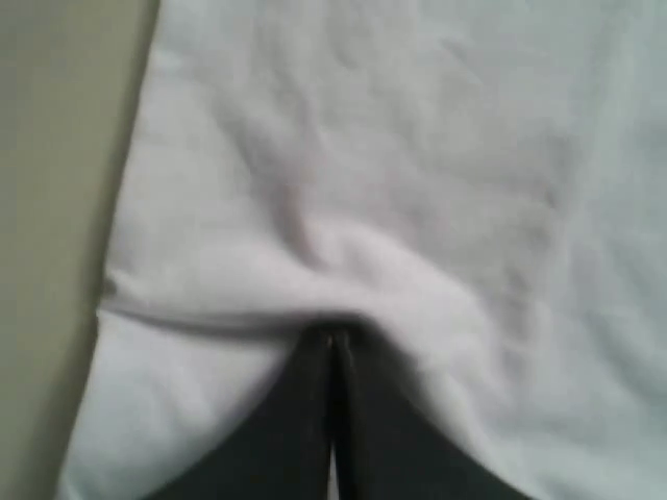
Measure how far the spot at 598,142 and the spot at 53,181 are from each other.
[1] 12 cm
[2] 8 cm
[1]
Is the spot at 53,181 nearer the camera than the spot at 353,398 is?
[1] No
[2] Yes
[1]
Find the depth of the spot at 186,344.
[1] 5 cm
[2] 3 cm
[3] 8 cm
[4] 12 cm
[4]
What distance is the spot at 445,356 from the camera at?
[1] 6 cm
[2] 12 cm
[2]
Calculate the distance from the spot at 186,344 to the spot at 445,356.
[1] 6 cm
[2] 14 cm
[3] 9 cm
[1]
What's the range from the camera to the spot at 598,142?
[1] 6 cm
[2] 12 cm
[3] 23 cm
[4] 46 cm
[2]
